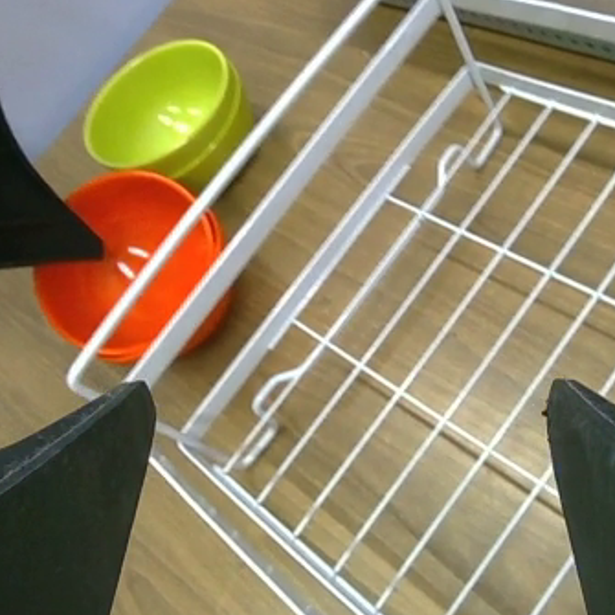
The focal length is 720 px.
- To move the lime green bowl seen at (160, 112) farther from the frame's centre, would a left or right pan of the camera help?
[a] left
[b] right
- b
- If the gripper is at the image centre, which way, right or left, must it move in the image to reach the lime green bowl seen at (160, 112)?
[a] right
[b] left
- b
